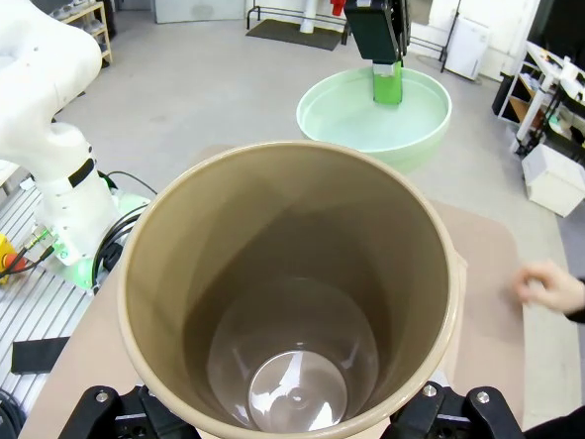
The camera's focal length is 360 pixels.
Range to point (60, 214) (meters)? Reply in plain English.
The distance from the camera to point (60, 214) is 0.53 m.
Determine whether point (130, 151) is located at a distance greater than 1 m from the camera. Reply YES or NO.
YES.
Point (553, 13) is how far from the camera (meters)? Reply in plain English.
The distance from the camera to point (553, 13) is 2.34 m.
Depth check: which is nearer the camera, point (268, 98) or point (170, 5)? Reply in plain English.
Between point (268, 98) and point (170, 5), the one closer to the camera is point (268, 98).
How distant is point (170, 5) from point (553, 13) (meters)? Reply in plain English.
As the crow flies, point (553, 13) to point (170, 5) is 3.89 m.
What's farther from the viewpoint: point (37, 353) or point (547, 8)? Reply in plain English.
Of point (37, 353) and point (547, 8), the one with the larger depth is point (547, 8).
